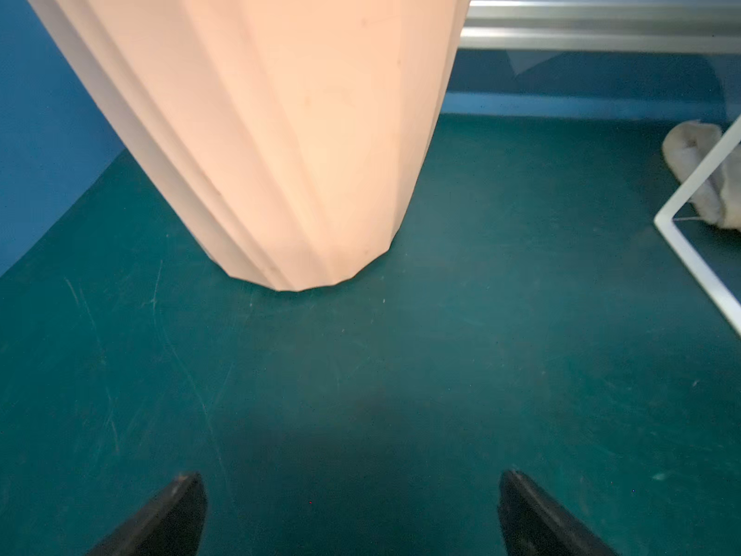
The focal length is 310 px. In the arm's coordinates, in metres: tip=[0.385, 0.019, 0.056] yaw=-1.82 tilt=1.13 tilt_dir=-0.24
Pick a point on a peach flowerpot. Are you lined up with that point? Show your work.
Peach flowerpot: pixel (287, 144)
Where the gripper would land if it went straight down: (353, 491)
Offset right in the picture ≈ -0.021 m
Offset up in the picture ≈ 0.078 m
Picture right, in the arm's axes = (cos(yaw), sin(yaw)) = (cos(-1.82), sin(-1.82)) = (-0.247, -0.969)
Picture up, in the arm's axes = (-sin(yaw), cos(yaw)) = (0.969, -0.247)
Move = offset right · picture right + offset up · picture up = -0.021 · (-0.247, -0.969) + 0.078 · (0.969, -0.247) = (0.081, 0.001) m
Target = tip + move = (0.385, 0.019) + (0.081, 0.001) = (0.466, 0.020) m
Distance to move = √(0.081² + 0.001²) = 0.081 m
Lined up (within 0.02 m)? 0.081 ≥ 0.02, so no
